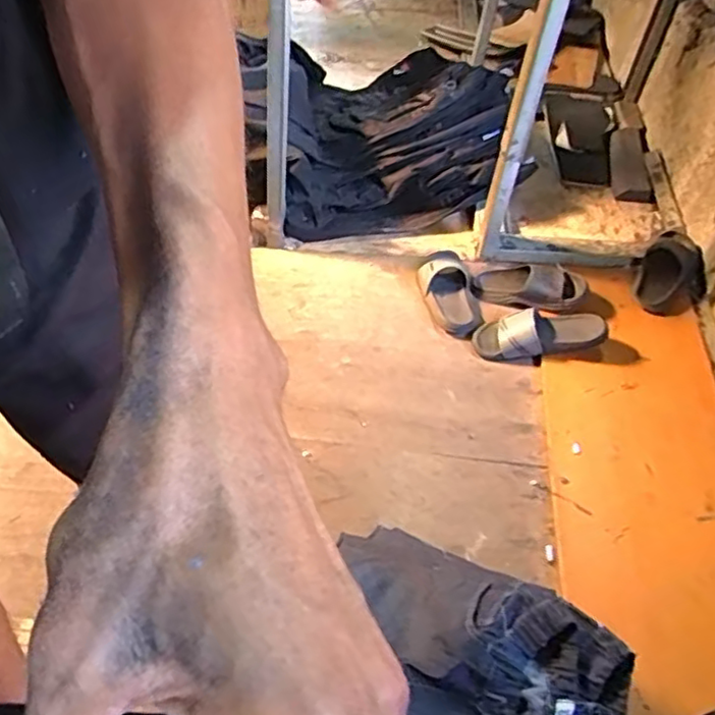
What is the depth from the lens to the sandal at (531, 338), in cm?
149.0
